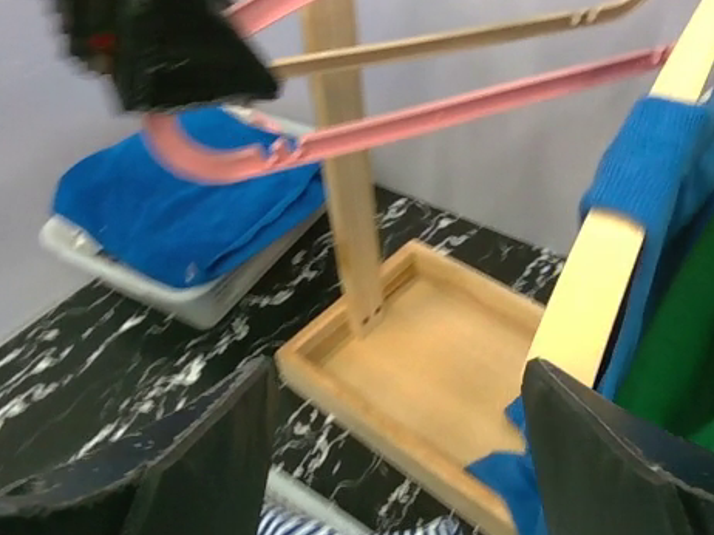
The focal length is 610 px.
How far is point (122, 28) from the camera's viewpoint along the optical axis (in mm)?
264

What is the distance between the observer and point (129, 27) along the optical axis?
261 mm

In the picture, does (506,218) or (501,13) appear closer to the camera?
(501,13)

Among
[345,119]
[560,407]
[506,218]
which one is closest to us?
[560,407]

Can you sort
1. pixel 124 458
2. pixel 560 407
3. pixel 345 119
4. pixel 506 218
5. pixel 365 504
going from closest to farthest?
1. pixel 124 458
2. pixel 560 407
3. pixel 345 119
4. pixel 365 504
5. pixel 506 218

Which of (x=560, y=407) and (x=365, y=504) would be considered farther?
(x=365, y=504)

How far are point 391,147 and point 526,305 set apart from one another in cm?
33.2

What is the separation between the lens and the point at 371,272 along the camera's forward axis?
2.239 feet

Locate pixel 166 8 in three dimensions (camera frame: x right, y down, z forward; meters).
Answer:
(-0.080, -0.109, 0.264)

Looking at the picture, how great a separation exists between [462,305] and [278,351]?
0.772 ft

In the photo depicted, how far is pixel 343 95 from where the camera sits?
0.525 meters

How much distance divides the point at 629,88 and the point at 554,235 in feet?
0.767

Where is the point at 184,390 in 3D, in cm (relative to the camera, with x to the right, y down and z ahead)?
(-19.7, 14.2, 70.6)

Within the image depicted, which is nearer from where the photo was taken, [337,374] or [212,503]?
[212,503]

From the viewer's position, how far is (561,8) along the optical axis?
60.2 centimetres

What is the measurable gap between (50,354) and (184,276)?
0.220 m

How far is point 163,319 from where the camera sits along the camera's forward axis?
0.792m

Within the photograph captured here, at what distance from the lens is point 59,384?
0.731 m

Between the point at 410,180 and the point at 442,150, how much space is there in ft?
0.306

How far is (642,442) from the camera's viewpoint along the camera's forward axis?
0.087 m

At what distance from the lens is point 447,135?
80.4 cm

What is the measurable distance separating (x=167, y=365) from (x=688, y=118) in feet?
2.152

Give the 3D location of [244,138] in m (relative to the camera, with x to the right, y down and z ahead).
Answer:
(-0.157, -0.182, 0.880)
